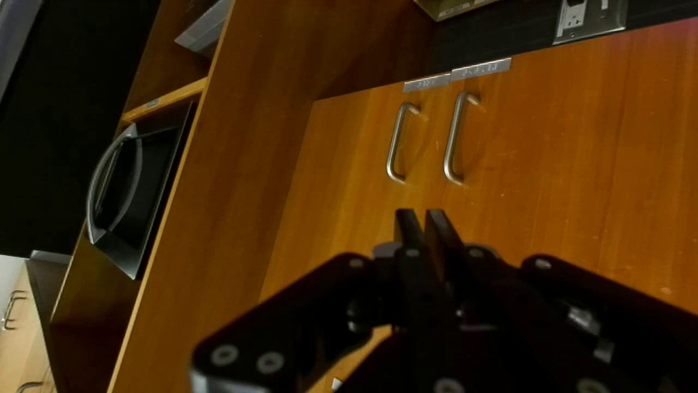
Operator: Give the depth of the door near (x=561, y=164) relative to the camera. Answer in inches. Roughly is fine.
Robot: around 15 inches
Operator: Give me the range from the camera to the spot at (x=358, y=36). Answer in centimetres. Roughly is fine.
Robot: around 82 centimetres
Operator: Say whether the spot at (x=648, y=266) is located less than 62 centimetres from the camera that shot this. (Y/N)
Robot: Y
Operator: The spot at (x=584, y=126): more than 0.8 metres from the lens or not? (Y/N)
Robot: N
